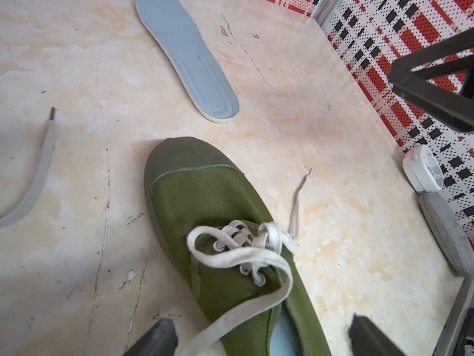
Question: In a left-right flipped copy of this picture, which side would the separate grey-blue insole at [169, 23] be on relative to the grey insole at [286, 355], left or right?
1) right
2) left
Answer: 1) right

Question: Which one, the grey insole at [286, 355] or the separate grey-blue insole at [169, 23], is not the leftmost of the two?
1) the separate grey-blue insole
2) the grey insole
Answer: 2) the grey insole

